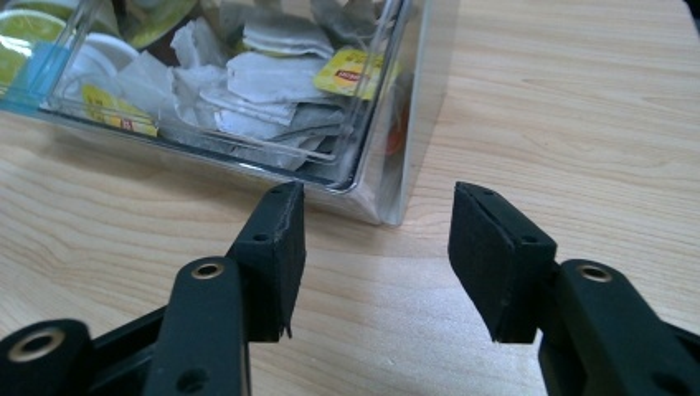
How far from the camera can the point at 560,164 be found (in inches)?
8.17

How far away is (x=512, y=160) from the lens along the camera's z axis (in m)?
0.212

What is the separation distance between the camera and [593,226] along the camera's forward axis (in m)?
0.180

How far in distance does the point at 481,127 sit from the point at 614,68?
0.125 meters

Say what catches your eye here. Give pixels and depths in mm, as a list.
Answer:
- tea bags (264, 81): 146 mm

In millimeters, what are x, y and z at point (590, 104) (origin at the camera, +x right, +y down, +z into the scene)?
(161, -62, 239)

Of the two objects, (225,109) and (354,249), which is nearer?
(225,109)

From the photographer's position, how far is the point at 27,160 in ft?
0.810

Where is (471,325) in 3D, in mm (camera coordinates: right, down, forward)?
(52, 55, 154)

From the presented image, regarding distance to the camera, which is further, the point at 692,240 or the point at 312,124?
the point at 692,240

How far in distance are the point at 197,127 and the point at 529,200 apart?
0.168 m

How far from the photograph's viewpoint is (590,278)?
6.5 cm

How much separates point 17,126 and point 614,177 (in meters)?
0.413

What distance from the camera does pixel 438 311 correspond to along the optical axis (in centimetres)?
15.9

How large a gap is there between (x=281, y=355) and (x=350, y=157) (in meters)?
0.092

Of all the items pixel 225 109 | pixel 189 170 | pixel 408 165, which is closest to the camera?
pixel 225 109

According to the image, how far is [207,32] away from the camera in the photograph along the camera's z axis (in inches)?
6.75

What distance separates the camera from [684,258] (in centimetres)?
16.6
